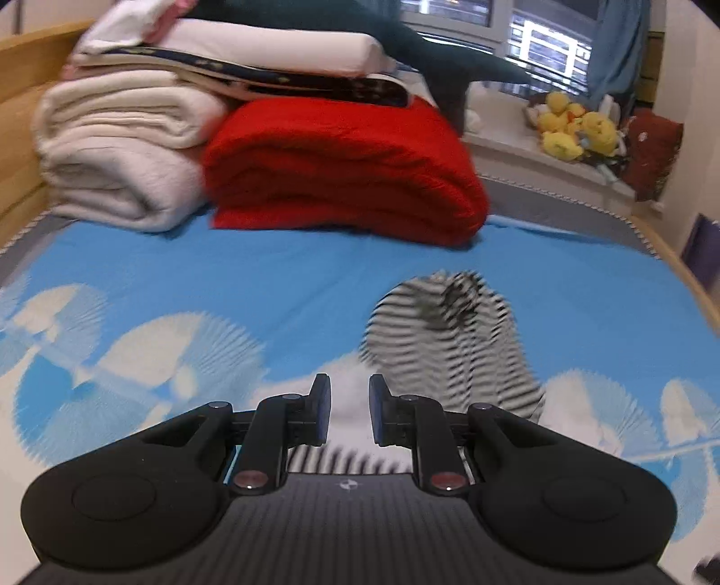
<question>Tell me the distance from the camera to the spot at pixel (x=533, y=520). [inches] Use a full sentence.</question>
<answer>The spot at pixel (x=533, y=520) sits 1.7 inches from the camera.</answer>
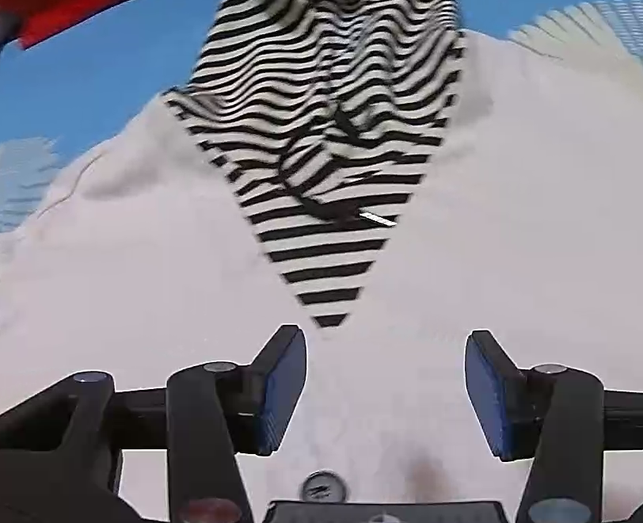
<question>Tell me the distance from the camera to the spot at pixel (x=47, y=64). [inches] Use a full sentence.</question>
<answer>The spot at pixel (x=47, y=64) sits 26.3 inches from the camera.</answer>
